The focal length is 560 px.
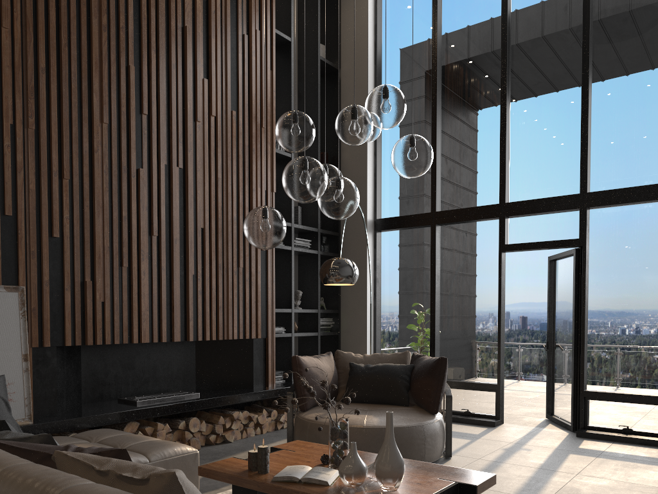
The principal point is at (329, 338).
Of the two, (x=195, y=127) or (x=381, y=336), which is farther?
(x=381, y=336)

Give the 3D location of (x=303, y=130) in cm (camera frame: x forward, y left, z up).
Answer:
(324, 15, 120)

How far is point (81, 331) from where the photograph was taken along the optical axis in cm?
450

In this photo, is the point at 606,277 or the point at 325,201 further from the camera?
the point at 606,277

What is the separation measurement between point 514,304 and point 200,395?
20.4 metres

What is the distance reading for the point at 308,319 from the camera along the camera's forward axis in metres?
7.27

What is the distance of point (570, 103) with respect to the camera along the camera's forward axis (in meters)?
5.97

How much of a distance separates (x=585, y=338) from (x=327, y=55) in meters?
4.91

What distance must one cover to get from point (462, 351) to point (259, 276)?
2601mm

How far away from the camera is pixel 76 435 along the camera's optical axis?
405 cm

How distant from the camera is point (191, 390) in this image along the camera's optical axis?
19.5 ft

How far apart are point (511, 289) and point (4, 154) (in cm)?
2220

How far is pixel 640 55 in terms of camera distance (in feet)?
18.3

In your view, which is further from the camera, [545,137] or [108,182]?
[545,137]

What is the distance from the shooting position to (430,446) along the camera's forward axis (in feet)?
15.2

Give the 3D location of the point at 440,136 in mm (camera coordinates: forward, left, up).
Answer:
(6889, -1366, 2471)

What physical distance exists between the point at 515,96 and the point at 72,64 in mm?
4569

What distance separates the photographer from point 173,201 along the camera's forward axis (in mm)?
5145

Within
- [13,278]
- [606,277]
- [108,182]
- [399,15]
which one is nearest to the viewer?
[13,278]

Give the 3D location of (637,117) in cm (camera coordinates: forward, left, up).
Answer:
(560, -307, 220)

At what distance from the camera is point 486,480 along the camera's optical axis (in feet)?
9.87

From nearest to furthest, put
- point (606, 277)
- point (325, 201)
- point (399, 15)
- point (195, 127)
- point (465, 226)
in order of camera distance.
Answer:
point (325, 201), point (195, 127), point (606, 277), point (465, 226), point (399, 15)

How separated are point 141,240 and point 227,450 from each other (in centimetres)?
204
